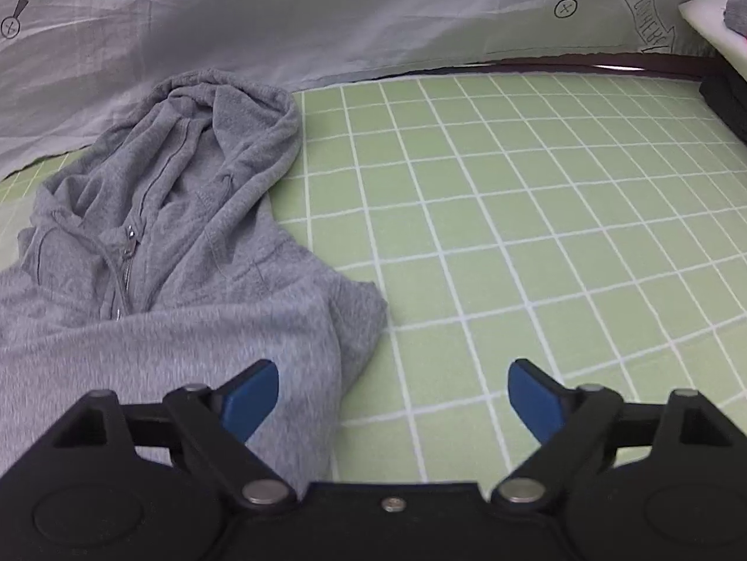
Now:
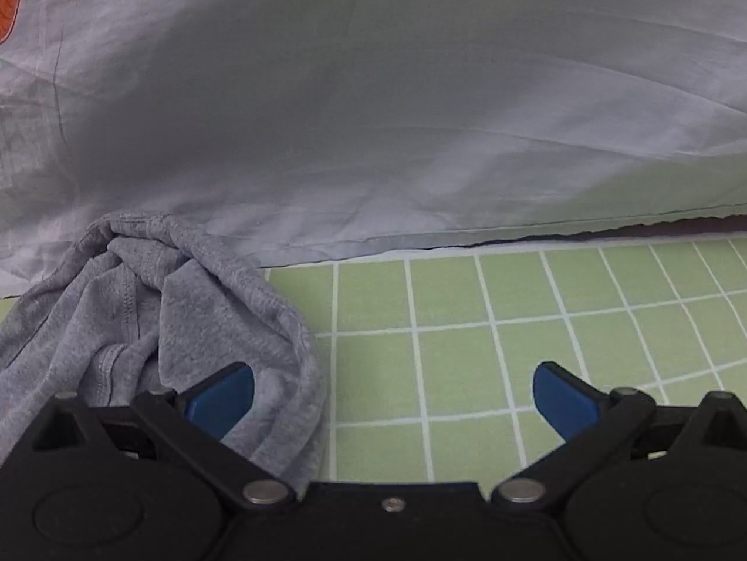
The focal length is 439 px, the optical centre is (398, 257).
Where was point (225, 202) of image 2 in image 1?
[241, 65]
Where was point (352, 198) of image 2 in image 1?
[311, 57]
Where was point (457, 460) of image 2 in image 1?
[368, 145]
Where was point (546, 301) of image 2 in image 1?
[418, 95]
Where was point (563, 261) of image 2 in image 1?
[430, 81]
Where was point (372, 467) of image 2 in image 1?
[326, 151]
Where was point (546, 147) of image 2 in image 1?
[409, 19]
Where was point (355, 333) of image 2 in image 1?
[315, 112]
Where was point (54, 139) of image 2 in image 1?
[141, 34]
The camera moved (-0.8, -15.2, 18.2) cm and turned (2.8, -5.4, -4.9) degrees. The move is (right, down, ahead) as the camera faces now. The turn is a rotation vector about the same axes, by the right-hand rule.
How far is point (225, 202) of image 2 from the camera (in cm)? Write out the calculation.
Match in image 1: (241, 65)
Lens distortion: too large to triangulate
Estimated depth ≈ 22.7 cm
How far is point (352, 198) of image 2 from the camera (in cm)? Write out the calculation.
Match in image 1: (311, 57)
Lens distortion: too large to triangulate
Estimated depth ≈ 23.2 cm
